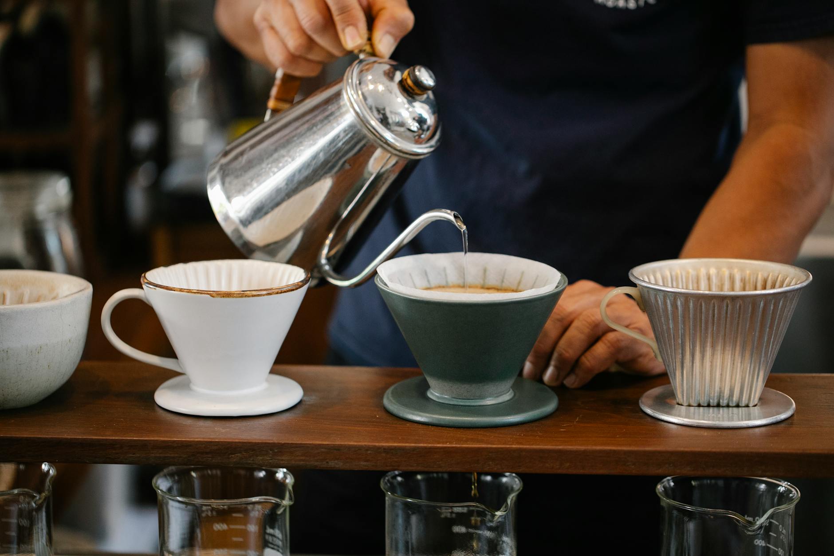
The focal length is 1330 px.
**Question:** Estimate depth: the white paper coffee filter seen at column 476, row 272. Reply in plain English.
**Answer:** From the lens, the white paper coffee filter seen at column 476, row 272 is about 0.839 metres away.

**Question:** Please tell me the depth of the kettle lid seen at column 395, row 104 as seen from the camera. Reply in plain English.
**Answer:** The kettle lid seen at column 395, row 104 appears at a camera distance of 0.845 metres.

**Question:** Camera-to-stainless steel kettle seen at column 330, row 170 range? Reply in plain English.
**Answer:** The camera depth at the stainless steel kettle seen at column 330, row 170 is 0.860 metres.

